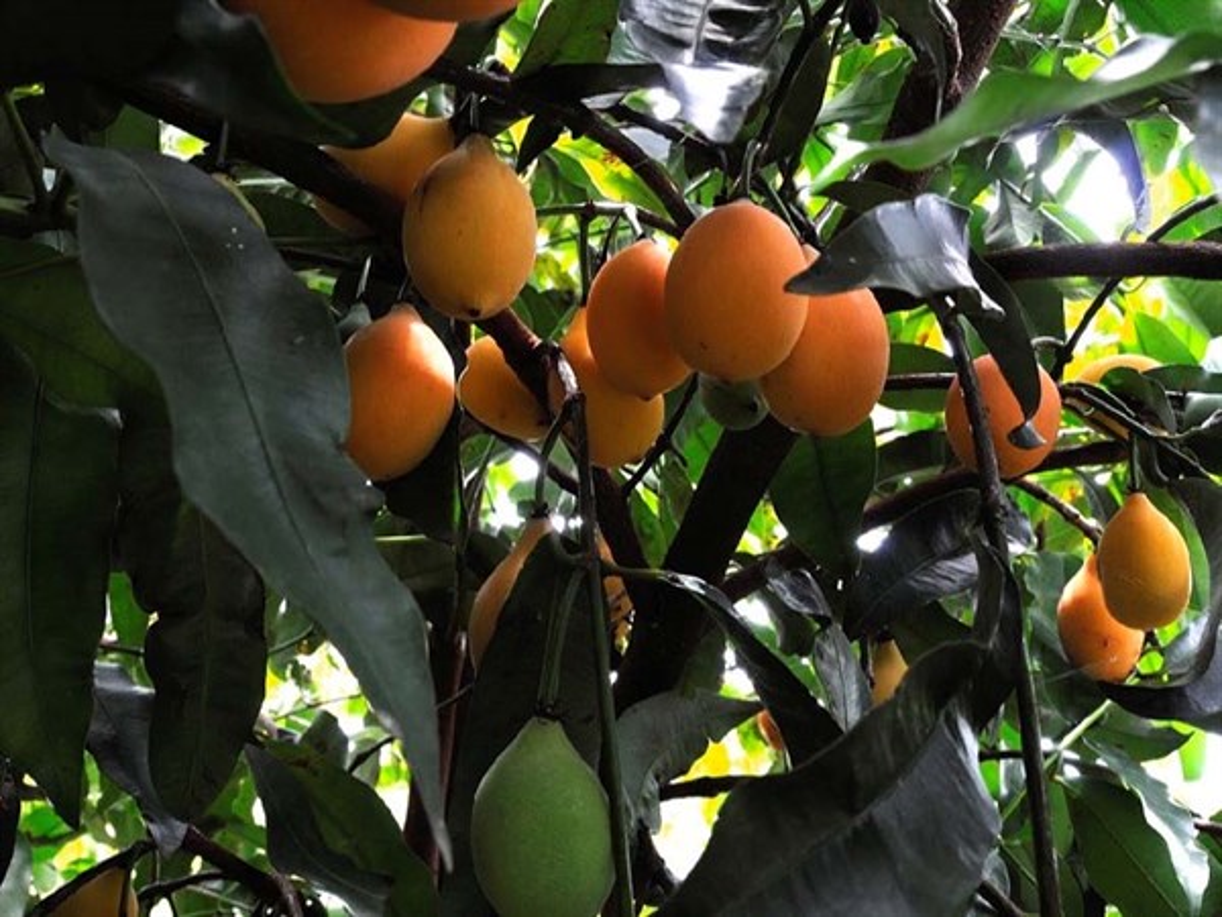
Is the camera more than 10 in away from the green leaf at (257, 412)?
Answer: Yes.
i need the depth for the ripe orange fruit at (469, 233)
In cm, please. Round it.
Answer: It's about 78 cm away.
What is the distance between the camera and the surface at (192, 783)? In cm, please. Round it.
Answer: Roughly 78 cm from the viewpoint.
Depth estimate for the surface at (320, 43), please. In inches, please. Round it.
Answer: The camera is 23 in from the surface at (320, 43).
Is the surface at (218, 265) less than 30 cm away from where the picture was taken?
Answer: No.
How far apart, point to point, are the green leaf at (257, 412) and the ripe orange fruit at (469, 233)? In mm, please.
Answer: It comes to 219 mm.
